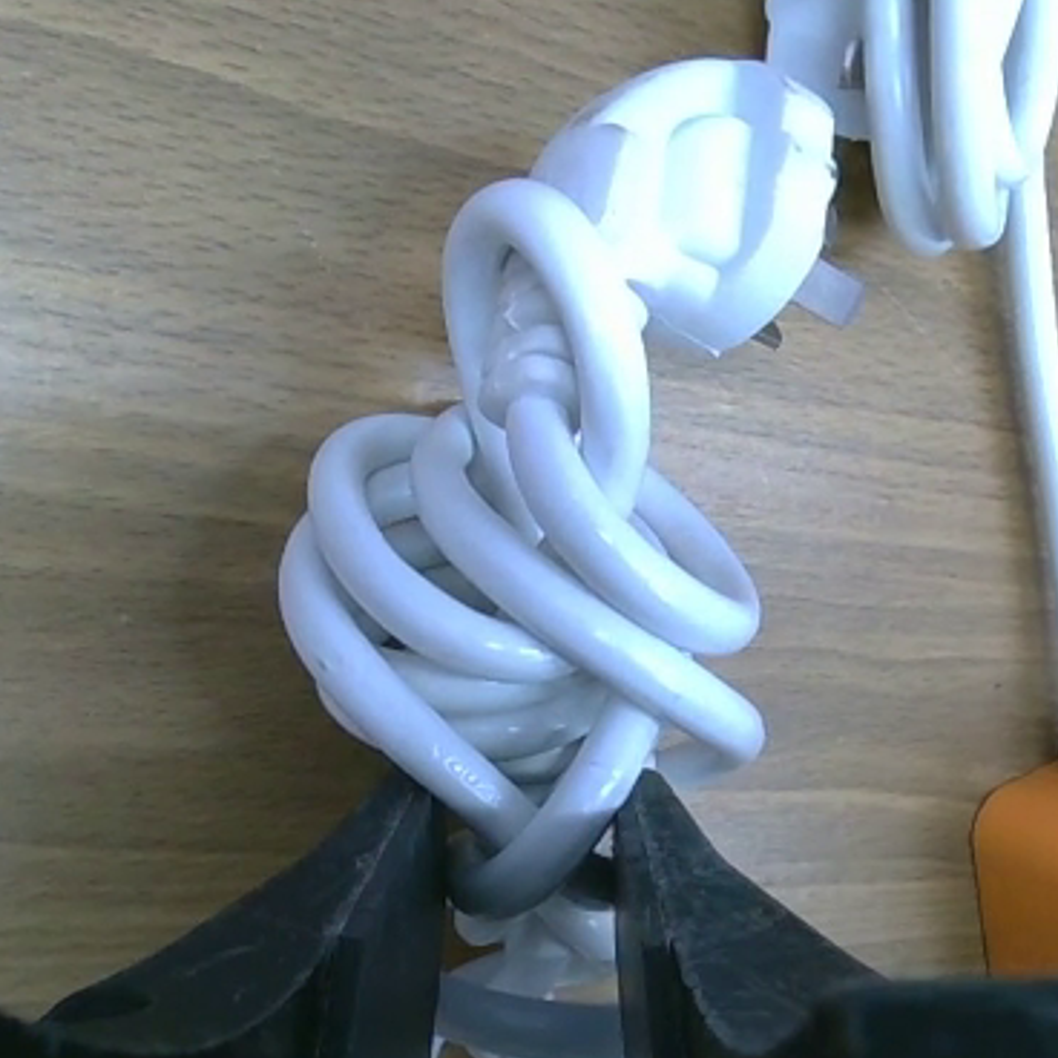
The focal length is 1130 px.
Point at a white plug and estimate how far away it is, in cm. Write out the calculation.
Location: (697, 165)
Edges: (664, 66), (728, 346)
Span in the image = sqrt((728 - 664)^2 + (346 - 66)^2) = 287 px
Real span ≈ 3.3 cm
Distance from the camera = focal length * real span / span in the image = 1130 * 3.3 / 287 = 13.0 cm
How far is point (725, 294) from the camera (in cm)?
13.4
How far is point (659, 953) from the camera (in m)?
0.086
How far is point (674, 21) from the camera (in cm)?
17.2
